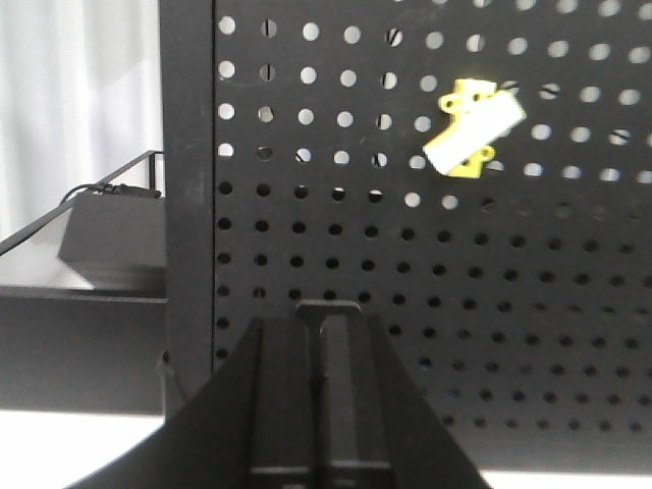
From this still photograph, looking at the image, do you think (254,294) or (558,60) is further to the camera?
(254,294)

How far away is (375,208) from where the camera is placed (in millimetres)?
208

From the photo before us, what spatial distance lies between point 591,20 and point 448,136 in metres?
0.068

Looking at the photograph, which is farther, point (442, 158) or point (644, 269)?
point (644, 269)

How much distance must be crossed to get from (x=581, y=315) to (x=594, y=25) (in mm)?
121

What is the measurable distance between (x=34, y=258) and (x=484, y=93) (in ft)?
0.863

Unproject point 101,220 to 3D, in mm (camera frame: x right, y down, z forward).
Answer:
(-116, -1, 273)

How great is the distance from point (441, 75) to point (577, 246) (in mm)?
94

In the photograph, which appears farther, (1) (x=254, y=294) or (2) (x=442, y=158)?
(1) (x=254, y=294)

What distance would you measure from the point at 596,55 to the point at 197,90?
6.06 inches

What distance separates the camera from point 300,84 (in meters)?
0.192

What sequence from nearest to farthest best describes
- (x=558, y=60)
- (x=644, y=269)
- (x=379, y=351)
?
1. (x=379, y=351)
2. (x=558, y=60)
3. (x=644, y=269)

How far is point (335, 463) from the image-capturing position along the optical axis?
7.1 cm

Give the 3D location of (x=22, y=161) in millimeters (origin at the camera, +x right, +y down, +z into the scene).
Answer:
(-511, -108, 884)

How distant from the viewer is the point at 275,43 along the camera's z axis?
18.7cm

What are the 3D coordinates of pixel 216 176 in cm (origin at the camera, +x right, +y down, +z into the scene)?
(-4.0, -1.9, 20.2)

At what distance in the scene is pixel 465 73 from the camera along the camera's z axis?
19.1cm

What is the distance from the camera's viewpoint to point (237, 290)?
219 mm

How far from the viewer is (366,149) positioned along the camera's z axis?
7.87 inches

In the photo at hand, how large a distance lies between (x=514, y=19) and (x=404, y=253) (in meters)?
0.099

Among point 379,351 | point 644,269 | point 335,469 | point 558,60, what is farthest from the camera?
point 644,269

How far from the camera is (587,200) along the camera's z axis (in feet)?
0.686

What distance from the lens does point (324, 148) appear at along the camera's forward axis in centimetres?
19.9
